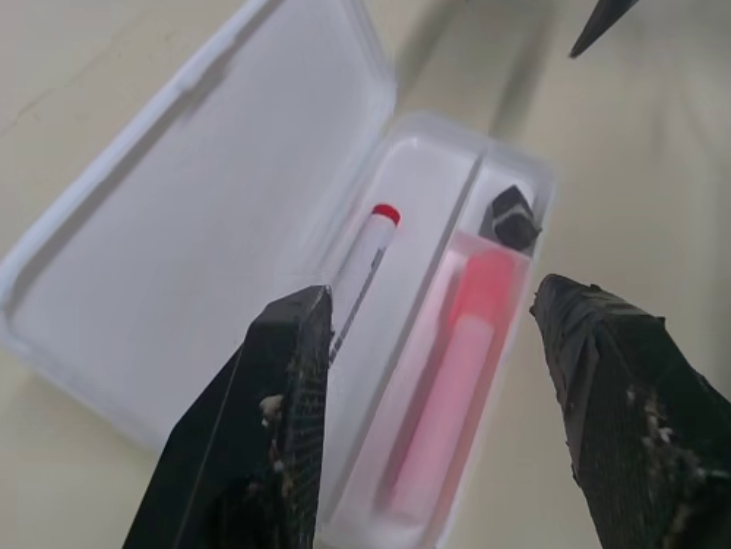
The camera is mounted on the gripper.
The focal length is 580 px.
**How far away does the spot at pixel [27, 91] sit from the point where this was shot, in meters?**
Approximately 0.289 m.

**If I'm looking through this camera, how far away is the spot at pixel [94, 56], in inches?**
Approximately 12.1 in.

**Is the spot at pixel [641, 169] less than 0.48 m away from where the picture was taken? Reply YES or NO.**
YES.

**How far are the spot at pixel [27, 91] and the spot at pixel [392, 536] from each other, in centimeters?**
Approximately 26.9 cm.

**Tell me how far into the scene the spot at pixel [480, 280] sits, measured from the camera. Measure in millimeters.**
Approximately 245 mm.

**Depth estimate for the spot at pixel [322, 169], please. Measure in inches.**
Approximately 10.0 in.

